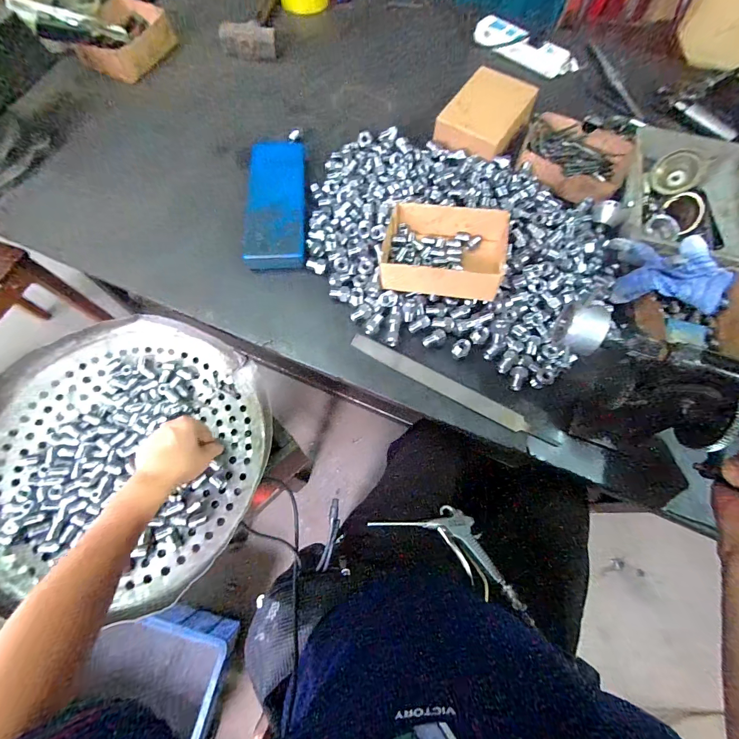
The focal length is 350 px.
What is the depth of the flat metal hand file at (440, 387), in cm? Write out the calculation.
Edges: (353, 338), (528, 429)
True span ≈ 26.8 cm
Apparent span = √((528 - 353)² + (429 - 338)²) = 197 px
Distance from the camera = focal length · true span / apparent span = 350 · 26.8 / 197 = 47.6 cm
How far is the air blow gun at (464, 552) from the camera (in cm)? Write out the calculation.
Edges: (370, 521), (531, 622)
True span ≈ 28.9 cm
Apparent span = √((531 - 370)² + (622 - 521)²) = 190 px
Distance from the camera = focal length · true span / apparent span = 350 · 28.9 / 190 = 53.2 cm
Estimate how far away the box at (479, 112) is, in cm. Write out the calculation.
Edges: (501, 72), (469, 154)
True span ≈ 15.3 cm
Apparent span = √((501 - 469)² + (154 - 72)²) = 88 px
Distance from the camera = focal length · true span / apparent span = 350 · 15.3 / 88 = 60.9 cm
